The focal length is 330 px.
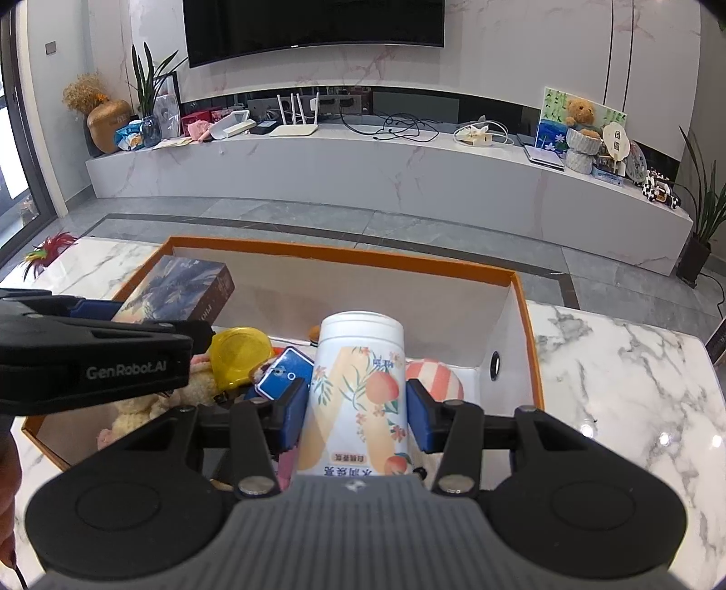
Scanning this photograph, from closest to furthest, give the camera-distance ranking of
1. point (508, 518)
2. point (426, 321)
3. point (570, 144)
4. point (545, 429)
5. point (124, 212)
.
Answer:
point (508, 518)
point (545, 429)
point (426, 321)
point (570, 144)
point (124, 212)

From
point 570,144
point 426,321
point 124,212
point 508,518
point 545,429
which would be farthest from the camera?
point 124,212

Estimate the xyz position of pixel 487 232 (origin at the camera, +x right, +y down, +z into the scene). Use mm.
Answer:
(472, -258, 1180)

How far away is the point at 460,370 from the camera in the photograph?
0.885 feet

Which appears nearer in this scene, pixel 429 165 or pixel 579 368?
pixel 579 368

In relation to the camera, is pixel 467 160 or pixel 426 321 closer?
pixel 426 321

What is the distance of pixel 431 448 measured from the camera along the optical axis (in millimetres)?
88

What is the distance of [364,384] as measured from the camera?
0.109 metres

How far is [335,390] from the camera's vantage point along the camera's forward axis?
10.9 centimetres

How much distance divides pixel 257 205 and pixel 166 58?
1001 millimetres

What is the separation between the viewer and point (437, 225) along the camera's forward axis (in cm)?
120.8

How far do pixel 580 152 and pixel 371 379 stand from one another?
1.253m

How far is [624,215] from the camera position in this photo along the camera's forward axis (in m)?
0.935

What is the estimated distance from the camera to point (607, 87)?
2.620 feet

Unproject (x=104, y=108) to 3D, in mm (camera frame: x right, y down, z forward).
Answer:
(-1474, -1109, 1266)

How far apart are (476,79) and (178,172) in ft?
4.527

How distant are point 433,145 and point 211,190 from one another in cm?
101.1

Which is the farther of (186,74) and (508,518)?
(186,74)

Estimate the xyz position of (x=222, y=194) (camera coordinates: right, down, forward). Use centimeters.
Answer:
(-63.9, -49.4, 140.6)

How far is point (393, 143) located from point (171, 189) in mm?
1157

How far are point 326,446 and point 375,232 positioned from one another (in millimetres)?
1112

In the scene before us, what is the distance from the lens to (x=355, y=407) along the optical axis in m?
0.104

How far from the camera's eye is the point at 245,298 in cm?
26.1
